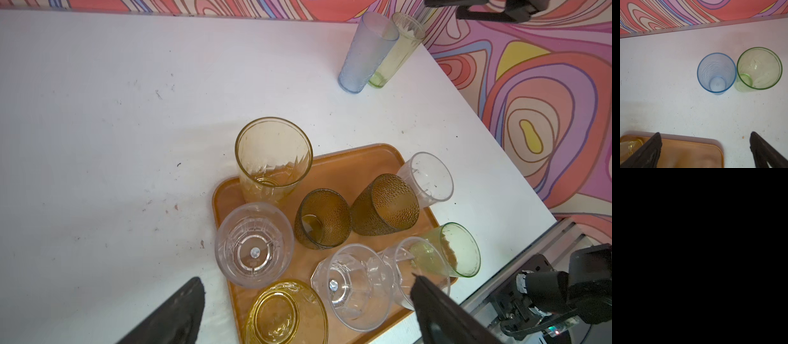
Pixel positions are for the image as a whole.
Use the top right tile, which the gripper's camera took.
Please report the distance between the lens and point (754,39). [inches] 13 inches.
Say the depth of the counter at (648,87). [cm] 38 centimeters.
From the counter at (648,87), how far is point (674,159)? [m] 0.26 meters.
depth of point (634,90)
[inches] 15 inches.
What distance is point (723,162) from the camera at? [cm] 28 centimeters.
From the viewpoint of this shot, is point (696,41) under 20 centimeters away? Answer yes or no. No.
